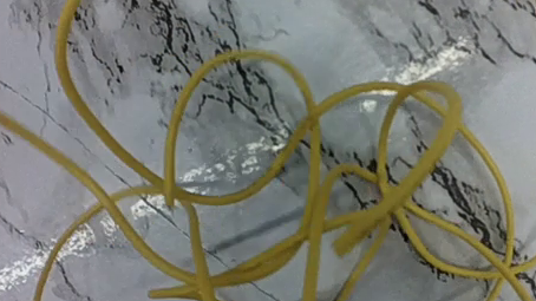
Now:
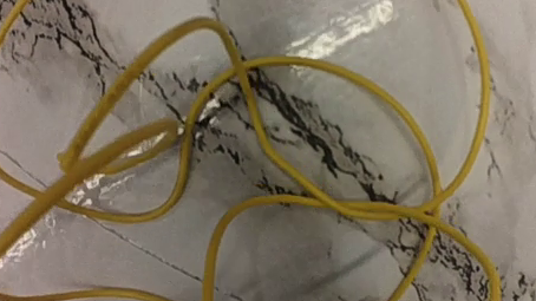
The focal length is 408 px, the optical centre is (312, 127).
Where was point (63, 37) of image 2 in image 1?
[236, 101]
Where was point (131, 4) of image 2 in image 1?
[314, 77]
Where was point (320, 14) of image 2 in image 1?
[493, 107]
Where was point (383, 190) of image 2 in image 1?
[526, 270]
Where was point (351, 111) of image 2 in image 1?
[510, 198]
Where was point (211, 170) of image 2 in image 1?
[381, 246]
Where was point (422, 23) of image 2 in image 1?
out of view
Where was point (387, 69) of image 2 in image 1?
out of view
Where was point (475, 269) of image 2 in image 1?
out of view
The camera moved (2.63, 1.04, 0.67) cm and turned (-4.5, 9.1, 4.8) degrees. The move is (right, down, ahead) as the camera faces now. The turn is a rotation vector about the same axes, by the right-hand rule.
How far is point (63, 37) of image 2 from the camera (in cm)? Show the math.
Match in image 1: (236, 101)
Lens distortion: too large to triangulate
Depth ≈ 8.4 cm
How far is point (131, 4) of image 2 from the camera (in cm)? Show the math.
Match in image 1: (314, 77)
Lens distortion: too large to triangulate
Depth ≈ 8.6 cm
